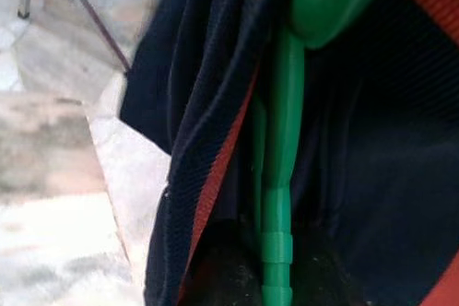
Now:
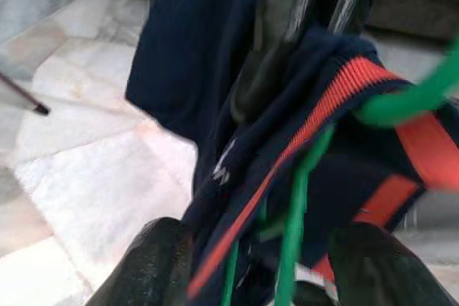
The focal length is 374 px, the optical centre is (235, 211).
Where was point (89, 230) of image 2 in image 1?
[140, 197]
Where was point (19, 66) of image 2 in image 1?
[122, 31]
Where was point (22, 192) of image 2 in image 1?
[91, 144]
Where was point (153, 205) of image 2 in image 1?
hidden
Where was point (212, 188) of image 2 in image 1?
moved
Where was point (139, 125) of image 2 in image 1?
hidden
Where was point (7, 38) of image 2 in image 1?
[120, 3]
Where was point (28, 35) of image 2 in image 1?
[139, 5]
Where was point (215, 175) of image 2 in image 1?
moved
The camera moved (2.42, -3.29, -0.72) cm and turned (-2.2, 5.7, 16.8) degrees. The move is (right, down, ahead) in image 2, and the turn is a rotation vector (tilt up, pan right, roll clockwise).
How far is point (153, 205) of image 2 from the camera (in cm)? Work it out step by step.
Match in image 1: hidden, so can't triangulate
Estimated depth ≈ 93.7 cm
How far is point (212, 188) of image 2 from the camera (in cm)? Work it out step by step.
Match in image 1: it moved, so can't triangulate
Estimated depth ≈ 15.0 cm
